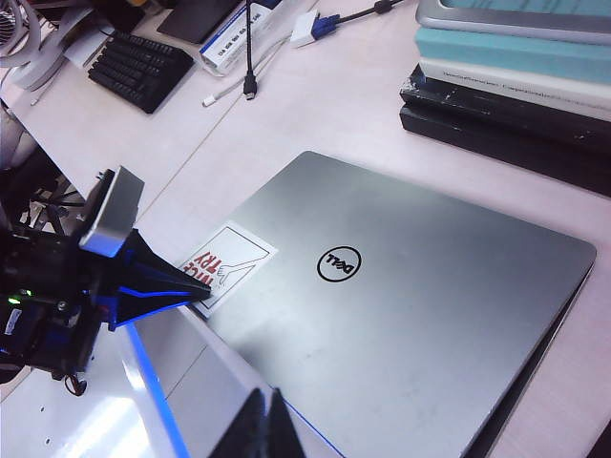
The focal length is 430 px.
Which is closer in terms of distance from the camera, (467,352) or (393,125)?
(467,352)

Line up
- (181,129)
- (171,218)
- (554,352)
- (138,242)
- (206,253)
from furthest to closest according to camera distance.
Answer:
1. (181,129)
2. (171,218)
3. (206,253)
4. (138,242)
5. (554,352)

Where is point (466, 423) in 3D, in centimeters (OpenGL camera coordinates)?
(10.9, -13.7, -30.5)

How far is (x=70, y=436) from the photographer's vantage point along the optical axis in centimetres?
50.8

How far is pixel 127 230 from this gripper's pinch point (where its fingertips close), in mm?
239

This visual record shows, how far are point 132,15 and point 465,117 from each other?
100.1cm

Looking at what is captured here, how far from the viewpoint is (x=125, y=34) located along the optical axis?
38.46 inches

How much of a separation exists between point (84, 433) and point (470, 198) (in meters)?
0.494

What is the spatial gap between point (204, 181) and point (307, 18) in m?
0.302

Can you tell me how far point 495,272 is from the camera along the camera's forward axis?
345 millimetres

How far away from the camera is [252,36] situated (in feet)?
2.425

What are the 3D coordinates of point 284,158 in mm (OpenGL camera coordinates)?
(-35, 89, -563)

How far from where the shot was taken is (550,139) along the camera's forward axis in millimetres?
353

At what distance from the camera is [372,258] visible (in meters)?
0.406

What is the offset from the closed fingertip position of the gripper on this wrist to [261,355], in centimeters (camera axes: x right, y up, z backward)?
(-3.8, -8.3, -31.3)

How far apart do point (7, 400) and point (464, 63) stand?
71.6 cm

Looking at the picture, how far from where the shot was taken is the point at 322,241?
44.5cm

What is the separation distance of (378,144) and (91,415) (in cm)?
45.6

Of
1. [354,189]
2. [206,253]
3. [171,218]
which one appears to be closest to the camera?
[354,189]

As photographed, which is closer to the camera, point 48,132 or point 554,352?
point 554,352

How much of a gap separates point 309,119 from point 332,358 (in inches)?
12.85

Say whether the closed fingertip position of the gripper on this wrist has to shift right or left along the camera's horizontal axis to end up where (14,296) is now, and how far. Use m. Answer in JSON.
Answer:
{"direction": "left", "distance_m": 0.209}

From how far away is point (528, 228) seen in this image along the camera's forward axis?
351 mm

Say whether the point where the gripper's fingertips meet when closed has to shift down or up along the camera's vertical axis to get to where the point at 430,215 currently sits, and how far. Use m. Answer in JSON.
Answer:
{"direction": "up", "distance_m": 0.049}

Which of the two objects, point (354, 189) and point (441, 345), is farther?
point (354, 189)

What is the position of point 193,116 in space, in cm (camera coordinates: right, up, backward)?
(-19.8, 18.6, -73.2)

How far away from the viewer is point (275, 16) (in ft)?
2.437
